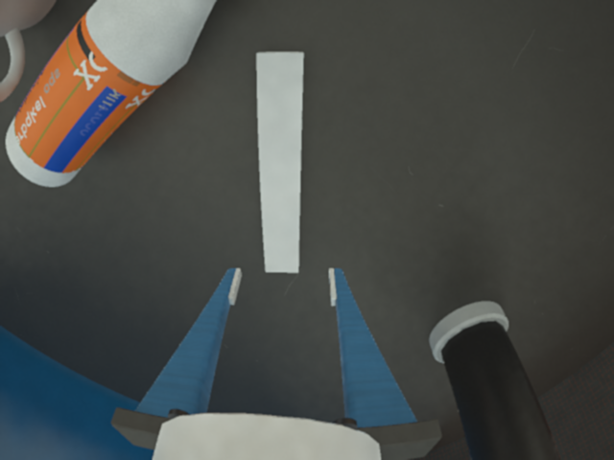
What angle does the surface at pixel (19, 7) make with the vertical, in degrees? 3 deg
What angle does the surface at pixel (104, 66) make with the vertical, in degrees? 75 deg
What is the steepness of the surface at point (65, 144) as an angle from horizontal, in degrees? 36 deg
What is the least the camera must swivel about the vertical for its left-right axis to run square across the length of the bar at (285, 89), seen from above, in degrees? 4 deg
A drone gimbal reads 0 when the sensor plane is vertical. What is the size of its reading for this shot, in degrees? 55 deg
